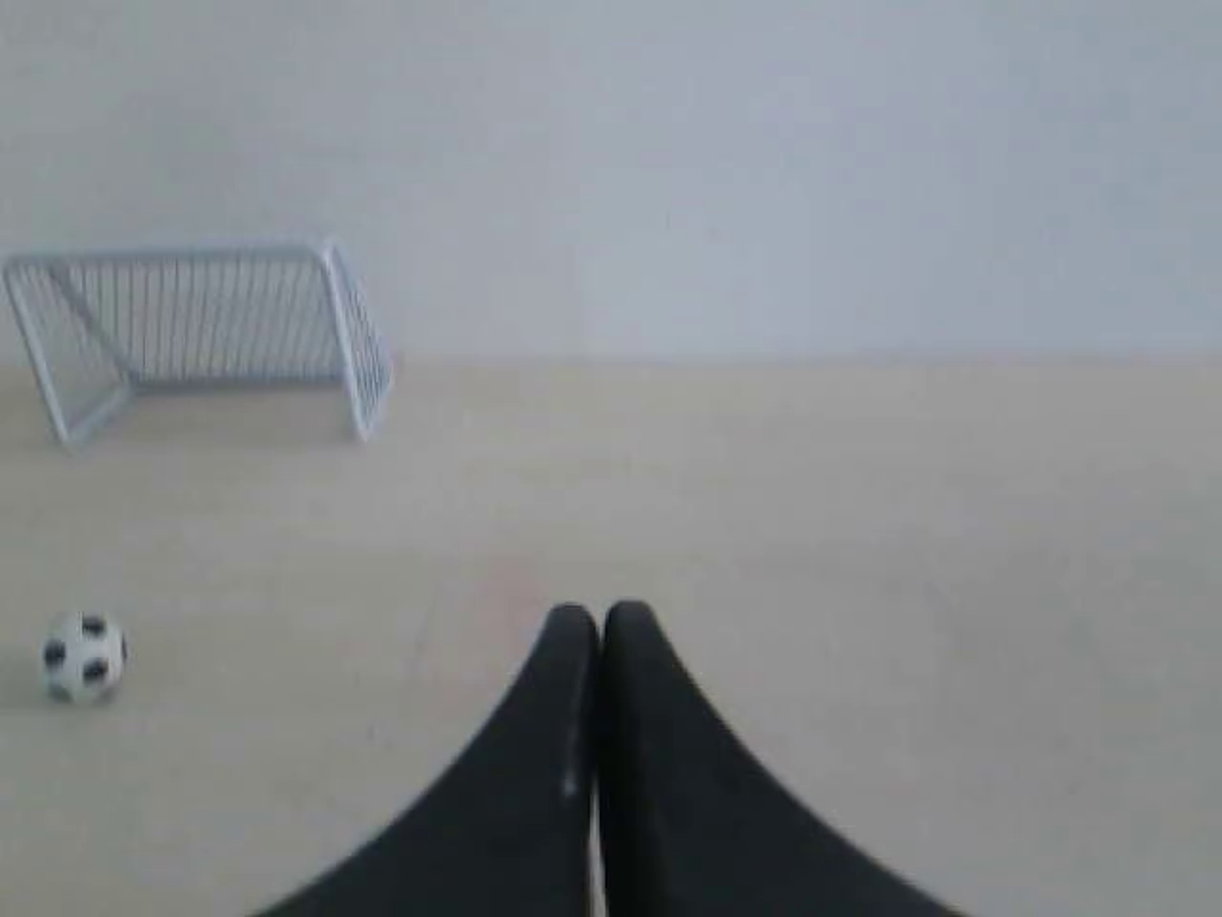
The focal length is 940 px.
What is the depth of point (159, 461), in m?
0.601
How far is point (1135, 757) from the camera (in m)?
0.361
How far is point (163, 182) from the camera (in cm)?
66.0
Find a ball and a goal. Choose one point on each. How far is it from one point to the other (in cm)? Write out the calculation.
Ball: pixel (86, 658), depth ≈ 40.8 cm
Goal: pixel (193, 323), depth ≈ 67.2 cm
Gap across the image ≈ 18.4 cm
Depth gap = 67.2 − 40.8 = 26.4 cm
Straight-line distance = √(gap across the image² + depth gap²) = √(18.4² + 26.4²) = 32.2 cm
